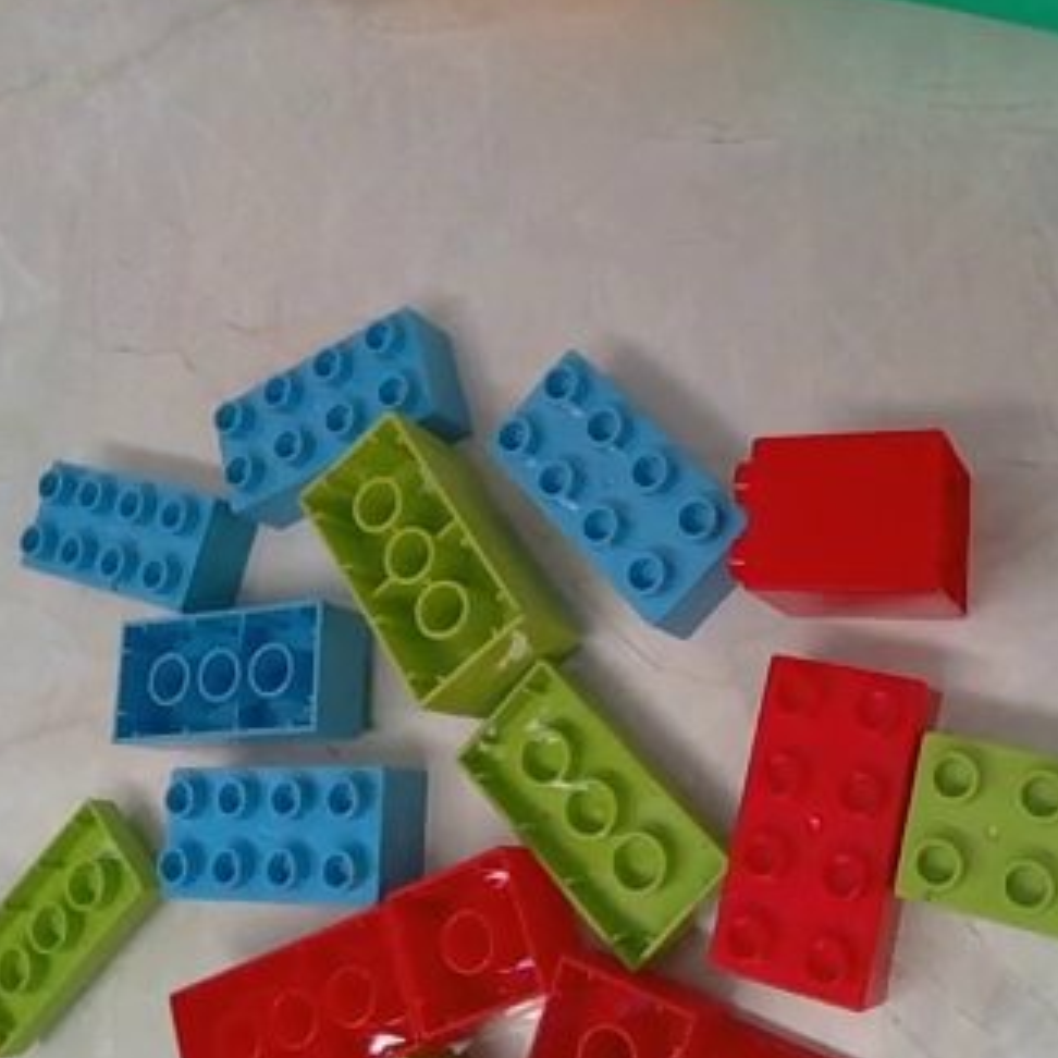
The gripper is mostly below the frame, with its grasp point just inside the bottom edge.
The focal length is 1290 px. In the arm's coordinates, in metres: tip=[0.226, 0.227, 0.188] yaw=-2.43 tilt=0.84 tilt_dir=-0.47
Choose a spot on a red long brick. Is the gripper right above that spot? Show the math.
Red long brick: at (827, 824)
Spot straight below the gripper: (977, 965)
Offset right in the image ≈ -0.023 m
Offset up in the image ≈ 0.027 m
Image right, in the arm's axes = (cos(yaw), sin(yaw)) = (cos(-2.43), sin(-2.43)) = (-0.757, -0.653)
Image up, in the arm's axes = (-sin(yaw), cos(yaw)) = (0.653, -0.757)
Move = offset right × image right + offset up × image up = -0.023 × (-0.757, -0.653) + 0.027 × (0.653, -0.757) = (0.035, -0.005) m
New position = tip + move = (0.226, 0.227) + (0.035, -0.005) = (0.261, 0.222) m
Length of the move = √(0.035² + (-0.005)²) = 0.035 m
Lined up (within 0.02 m)? 0.035 ≥ 0.02, so no
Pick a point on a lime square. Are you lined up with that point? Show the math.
Lime square: at (997, 827)
Spot straight below the gripper: (977, 965)
Offset right in the image ≈ 0.008 m
Offset up in the image ≈ 0.025 m
Image right, in the arm's axes = (cos(yaw), sin(yaw)) = (cos(-2.43), sin(-2.43)) = (-0.757, -0.653)
Image up, in the arm's axes = (-sin(yaw), cos(yaw)) = (0.653, -0.757)
Move = offset right × image right + offset up × image up = 0.008 × (-0.757, -0.653) + 0.025 × (0.653, -0.757) = (0.010, -0.024) m
New position = tip + move = (0.226, 0.227) + (0.010, -0.024) = (0.236, 0.203) m
Length of the move = √(0.010² + (-0.024)²) = 0.026 m
Lined up (within 0.02 m)? 0.026 ≥ 0.02, so no
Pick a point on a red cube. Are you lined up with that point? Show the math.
Red cube: at (857, 524)
Spot straight below the gripper: (977, 965)
Offset right in the image ≈ -0.011 m
Offset up in the image ≈ 0.082 m
Image right, in the arm's axes = (cos(yaw), sin(yaw)) = (cos(-2.43), sin(-2.43)) = (-0.757, -0.653)
Image up, in the arm's axes = (-sin(yaw), cos(yaw)) = (0.653, -0.757)
Move = offset right × image right + offset up × image up = -0.011 × (-0.757, -0.653) + 0.082 × (0.653, -0.757) = (0.062, -0.055) m
New position = tip + move = (0.226, 0.227) + (0.062, -0.055) = (0.288, 0.172) m
Length of the move = √(0.062² + (-0.055)²) = 0.083 m
Lined up (within 0.02 m)? 0.083 ≥ 0.02, so no
